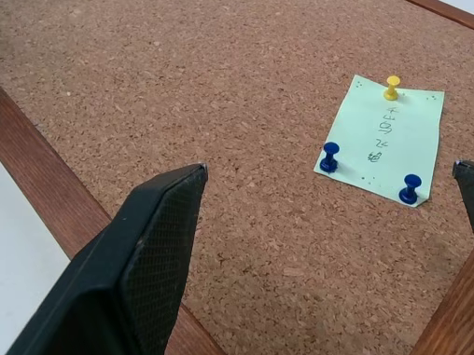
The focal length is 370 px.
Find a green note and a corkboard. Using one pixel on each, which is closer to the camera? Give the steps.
Green note: pixel (383, 143), depth ≈ 19.1 cm
Corkboard: pixel (188, 59), depth ≈ 23.1 cm
Compare the depths: 19.1 < 23.1
Answer: green note
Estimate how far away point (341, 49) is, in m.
0.253
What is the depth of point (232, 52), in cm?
24.0
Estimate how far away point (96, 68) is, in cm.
21.7
